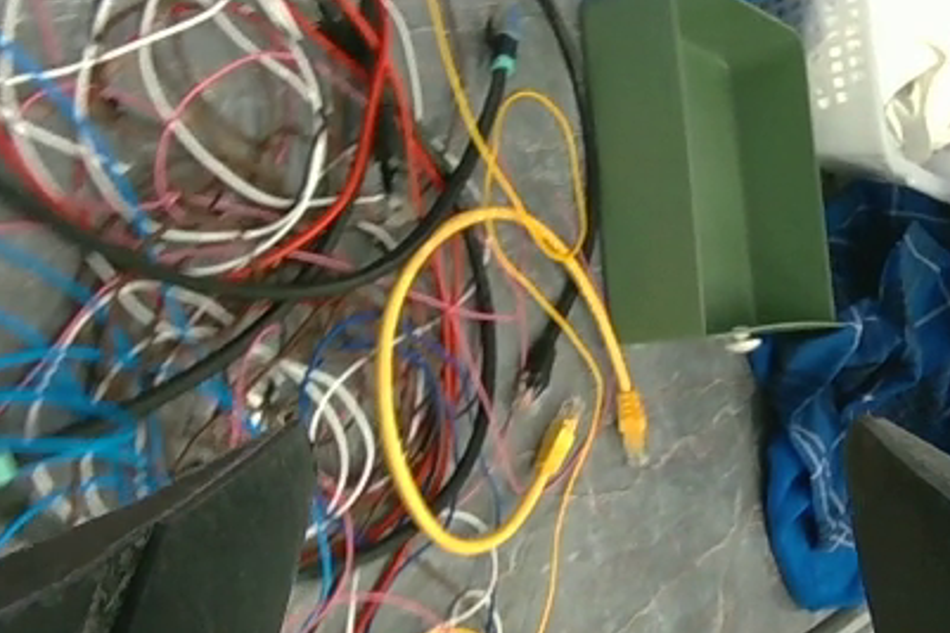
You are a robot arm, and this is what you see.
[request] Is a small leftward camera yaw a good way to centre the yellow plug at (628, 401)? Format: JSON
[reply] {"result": "no"}
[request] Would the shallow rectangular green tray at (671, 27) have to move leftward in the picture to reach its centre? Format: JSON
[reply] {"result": "yes"}
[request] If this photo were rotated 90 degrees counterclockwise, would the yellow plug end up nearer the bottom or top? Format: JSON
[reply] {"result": "top"}
